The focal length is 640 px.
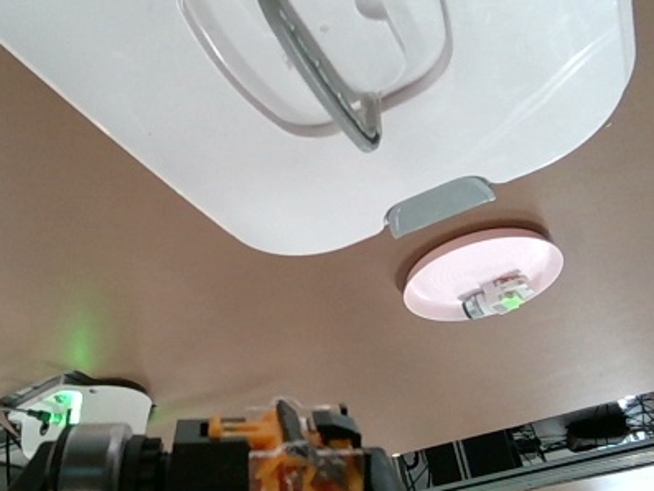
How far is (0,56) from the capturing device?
428 millimetres

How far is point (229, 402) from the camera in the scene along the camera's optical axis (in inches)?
40.52

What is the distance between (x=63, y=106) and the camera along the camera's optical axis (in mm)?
475

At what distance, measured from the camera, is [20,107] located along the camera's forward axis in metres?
0.468

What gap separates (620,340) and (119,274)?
0.771 m

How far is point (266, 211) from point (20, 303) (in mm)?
455

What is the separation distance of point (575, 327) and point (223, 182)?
76.2 cm

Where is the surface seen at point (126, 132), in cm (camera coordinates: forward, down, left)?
(30.6, -5.6, 9.9)

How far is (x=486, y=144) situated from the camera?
13.94 inches

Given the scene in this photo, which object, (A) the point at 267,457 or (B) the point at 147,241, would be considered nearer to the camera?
(A) the point at 267,457

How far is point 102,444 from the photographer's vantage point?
5.26 inches

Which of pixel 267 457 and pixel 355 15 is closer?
pixel 267 457

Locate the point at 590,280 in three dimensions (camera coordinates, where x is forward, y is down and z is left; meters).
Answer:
(0.851, 0.045, -0.332)

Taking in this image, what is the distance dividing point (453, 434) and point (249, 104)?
1.164 meters

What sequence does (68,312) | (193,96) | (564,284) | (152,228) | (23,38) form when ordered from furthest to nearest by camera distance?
(564,284) → (68,312) → (152,228) → (193,96) → (23,38)

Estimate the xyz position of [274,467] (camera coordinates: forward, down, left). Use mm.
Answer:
(132, 46, 11)

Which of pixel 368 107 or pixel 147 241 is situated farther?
pixel 147 241

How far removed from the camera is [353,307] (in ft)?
2.686

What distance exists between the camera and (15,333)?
0.745 meters

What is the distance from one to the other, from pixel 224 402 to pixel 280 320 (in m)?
0.281

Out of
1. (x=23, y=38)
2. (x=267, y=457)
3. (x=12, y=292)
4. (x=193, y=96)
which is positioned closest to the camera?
(x=267, y=457)

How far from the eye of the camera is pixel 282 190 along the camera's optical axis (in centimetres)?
35.9

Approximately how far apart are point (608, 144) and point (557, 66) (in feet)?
1.123
